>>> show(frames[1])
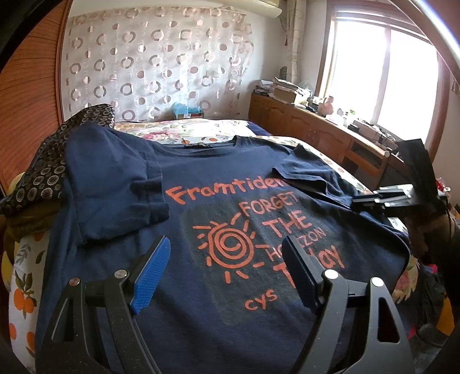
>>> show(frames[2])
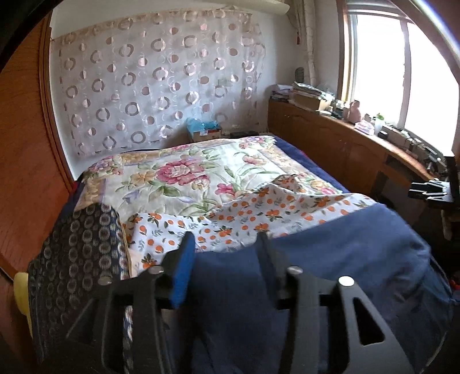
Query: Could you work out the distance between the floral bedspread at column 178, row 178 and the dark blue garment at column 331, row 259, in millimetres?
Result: approximately 730 millimeters
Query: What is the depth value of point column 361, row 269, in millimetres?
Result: approximately 200 millimeters
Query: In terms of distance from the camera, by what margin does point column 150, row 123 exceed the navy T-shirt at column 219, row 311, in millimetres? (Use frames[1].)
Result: approximately 1067 millimeters
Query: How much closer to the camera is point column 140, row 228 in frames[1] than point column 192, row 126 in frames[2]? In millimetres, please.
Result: 1493 millimeters
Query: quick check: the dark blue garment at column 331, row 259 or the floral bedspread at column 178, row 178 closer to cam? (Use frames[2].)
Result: the dark blue garment
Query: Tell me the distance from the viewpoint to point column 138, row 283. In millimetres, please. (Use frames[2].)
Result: approximately 65 millimeters
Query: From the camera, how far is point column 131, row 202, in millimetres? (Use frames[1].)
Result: approximately 190 millimeters
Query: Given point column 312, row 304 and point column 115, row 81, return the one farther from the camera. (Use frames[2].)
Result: point column 115, row 81
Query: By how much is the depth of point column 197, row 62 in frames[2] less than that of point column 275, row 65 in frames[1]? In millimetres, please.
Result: 505 millimeters
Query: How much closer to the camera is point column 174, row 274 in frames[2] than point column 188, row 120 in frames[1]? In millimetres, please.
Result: 1248 millimeters
